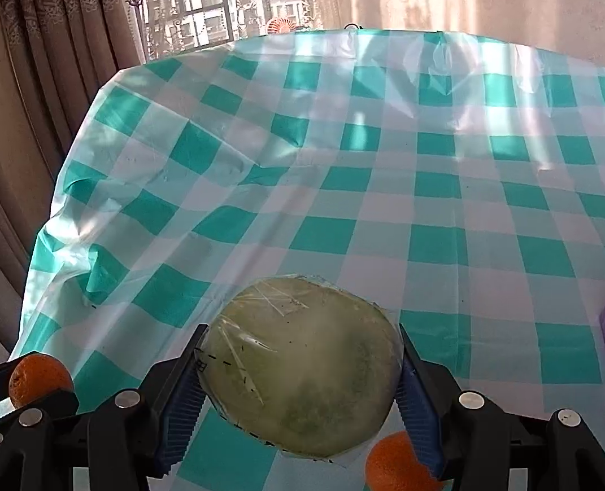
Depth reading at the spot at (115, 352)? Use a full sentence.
The image puts the spot at (115, 352) at a depth of 24.2 cm.
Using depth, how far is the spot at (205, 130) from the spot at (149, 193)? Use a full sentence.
A straight line from the spot at (205, 130) to the spot at (149, 193) would be 11.1 cm long.
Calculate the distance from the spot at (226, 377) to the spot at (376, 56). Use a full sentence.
The Euclidean distance from the spot at (226, 377) to the spot at (376, 56) measures 55.5 cm.
